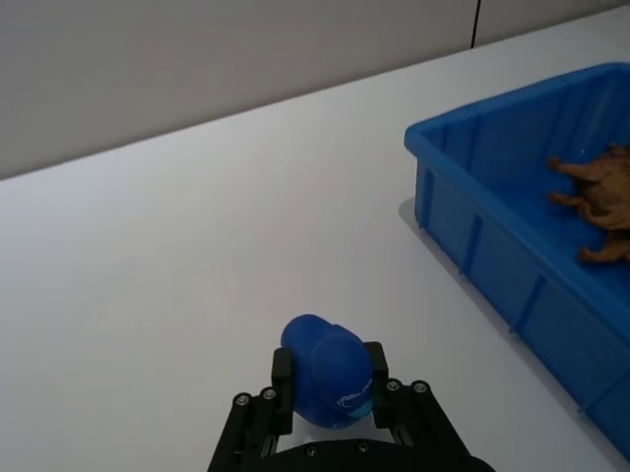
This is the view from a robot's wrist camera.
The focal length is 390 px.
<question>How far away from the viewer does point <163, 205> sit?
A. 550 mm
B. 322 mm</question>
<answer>B</answer>
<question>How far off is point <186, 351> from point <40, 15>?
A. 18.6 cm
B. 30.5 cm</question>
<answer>B</answer>
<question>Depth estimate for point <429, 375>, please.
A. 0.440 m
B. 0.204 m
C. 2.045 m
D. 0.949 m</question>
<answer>B</answer>
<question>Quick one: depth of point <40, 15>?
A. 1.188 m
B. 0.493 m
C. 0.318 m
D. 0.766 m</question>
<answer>C</answer>
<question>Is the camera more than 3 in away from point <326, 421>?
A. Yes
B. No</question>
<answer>A</answer>
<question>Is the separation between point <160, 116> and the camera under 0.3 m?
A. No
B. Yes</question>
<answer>A</answer>
